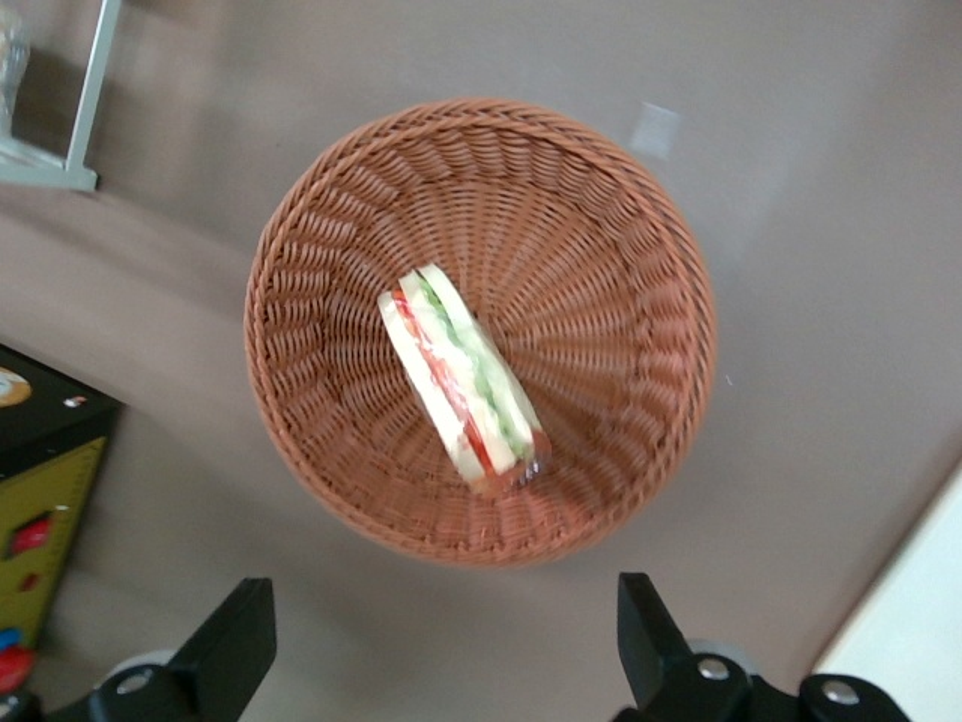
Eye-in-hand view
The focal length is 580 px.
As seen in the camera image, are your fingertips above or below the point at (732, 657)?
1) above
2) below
1
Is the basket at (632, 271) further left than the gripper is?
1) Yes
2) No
2
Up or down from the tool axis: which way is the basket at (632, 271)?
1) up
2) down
1
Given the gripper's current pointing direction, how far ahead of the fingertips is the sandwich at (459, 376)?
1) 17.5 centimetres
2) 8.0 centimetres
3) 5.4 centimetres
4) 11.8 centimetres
1
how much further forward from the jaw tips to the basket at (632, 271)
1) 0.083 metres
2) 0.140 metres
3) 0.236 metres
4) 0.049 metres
3
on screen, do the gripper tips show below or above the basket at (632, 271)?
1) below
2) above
1
